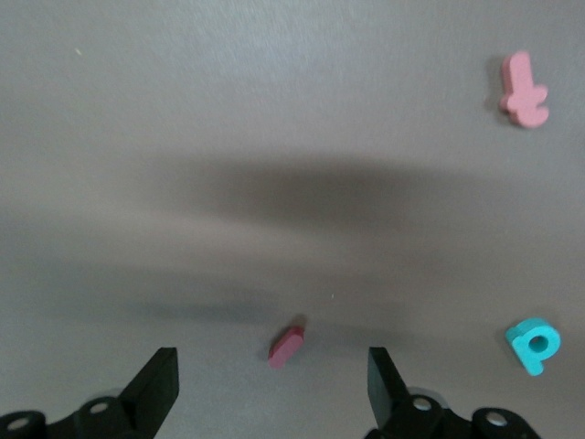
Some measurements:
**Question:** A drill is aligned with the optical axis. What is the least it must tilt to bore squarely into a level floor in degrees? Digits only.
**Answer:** 18

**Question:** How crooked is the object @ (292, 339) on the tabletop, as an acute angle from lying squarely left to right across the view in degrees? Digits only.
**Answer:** 54

